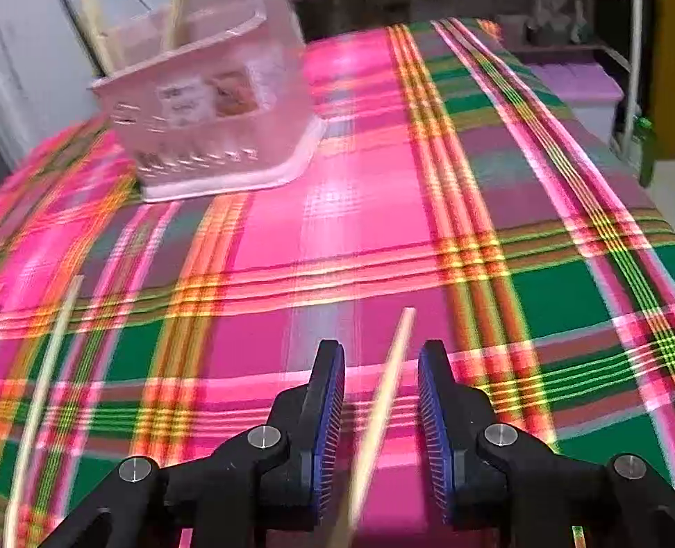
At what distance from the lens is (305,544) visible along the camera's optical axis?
4.90 inches

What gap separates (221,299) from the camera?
0.718 ft

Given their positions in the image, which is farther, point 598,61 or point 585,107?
point 598,61

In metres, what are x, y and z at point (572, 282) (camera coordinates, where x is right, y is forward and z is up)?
(0.103, 0.168, -0.005)

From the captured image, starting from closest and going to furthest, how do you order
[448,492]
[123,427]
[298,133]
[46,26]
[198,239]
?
[448,492] < [123,427] < [198,239] < [298,133] < [46,26]

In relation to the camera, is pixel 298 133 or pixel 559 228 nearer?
pixel 559 228

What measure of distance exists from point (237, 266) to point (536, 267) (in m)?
0.15

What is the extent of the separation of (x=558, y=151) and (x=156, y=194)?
0.30m

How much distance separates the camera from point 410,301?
0.19 meters

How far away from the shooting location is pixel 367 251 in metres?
0.22

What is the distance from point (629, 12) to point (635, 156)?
0.49 meters

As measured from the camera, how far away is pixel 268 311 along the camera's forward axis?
0.20m

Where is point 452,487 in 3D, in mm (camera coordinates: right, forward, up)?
(20, 70, -40)

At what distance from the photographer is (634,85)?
38.49 inches

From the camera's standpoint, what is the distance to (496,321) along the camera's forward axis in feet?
0.55

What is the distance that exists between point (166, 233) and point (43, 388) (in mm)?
136

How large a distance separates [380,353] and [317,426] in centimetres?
9.2

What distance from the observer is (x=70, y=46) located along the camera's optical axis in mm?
1051

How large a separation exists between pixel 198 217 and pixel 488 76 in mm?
270

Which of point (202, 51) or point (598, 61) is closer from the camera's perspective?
point (202, 51)

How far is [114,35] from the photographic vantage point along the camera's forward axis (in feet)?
0.90

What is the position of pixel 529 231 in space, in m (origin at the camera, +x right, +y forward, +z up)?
(0.094, 0.195, 0.020)

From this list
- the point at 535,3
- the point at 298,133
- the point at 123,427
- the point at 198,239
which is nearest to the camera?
the point at 123,427
